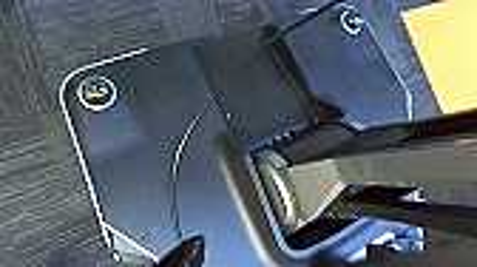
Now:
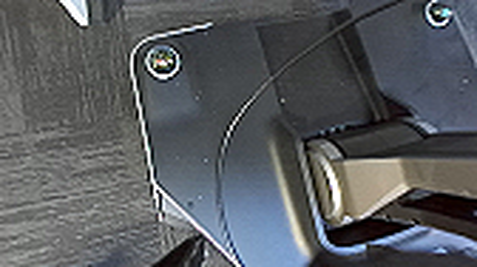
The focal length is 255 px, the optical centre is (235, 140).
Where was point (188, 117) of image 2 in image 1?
[132, 147]
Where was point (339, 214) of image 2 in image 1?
[293, 219]
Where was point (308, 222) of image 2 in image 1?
[266, 232]
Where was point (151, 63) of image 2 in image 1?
[84, 95]
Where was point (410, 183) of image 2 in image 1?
[345, 180]
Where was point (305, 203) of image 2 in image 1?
[261, 213]
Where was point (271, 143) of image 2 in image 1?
[220, 160]
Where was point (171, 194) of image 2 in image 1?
[124, 231]
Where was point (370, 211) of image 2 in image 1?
[318, 212]
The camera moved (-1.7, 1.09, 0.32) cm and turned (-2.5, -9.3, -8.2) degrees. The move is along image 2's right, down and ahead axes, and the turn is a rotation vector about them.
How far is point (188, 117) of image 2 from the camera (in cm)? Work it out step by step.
Same point in image 1: (132, 147)
Lens distortion: small
Without the rotation = (132, 147) rotated by (2.5, 9.3, 8.2) degrees = (178, 125)
Shift in x = 178 - 188 = -10 px
Pixels from centre = 178 - 235 = -57 px
Depth = (focal length · move right - pixels from centre · move ahead) / shift = (255 · (-1.7) - (-57) · 0.32) / (-10) = (-433.5 - (-18.24)) / (-10) = -415.26 / (-10) = 41.5 cm
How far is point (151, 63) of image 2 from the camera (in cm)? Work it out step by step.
Same point in image 1: (84, 95)
Lens distortion: small
Without the rotation = (84, 95) rotated by (2.5, 9.3, 8.2) degrees = (142, 70)
Shift in x = 142 - 151 = -9 px, too small to triangulate
Estimated depth ≈ 40.4 cm
